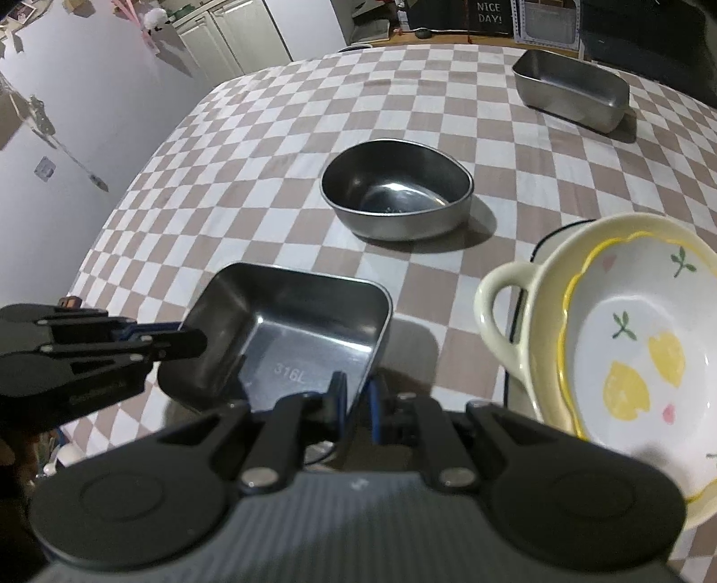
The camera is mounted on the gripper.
In terms of distance from the camera, does point (414, 22) exceed point (512, 233)? Return a boolean.
true

Of point (206, 63) and point (235, 318), is the latter farther from the camera? Return a boolean.
false

How far do you reckon point (512, 233) is from point (423, 115) (cm)?
18.6 cm

For the log: distance between point (206, 63) and point (211, 135) (cm)?
236.0 cm

Looking at this photo, what's the depth of point (211, 135) (cm)?
44.8 cm

What's the camera's distance to point (132, 462) (cm)?
5.2 cm

Tell me how far it is between point (132, 462) and point (414, 22). (in cm)
218.7 cm

What distance is point (423, 115) from the camera at (cm)?
32.7 cm

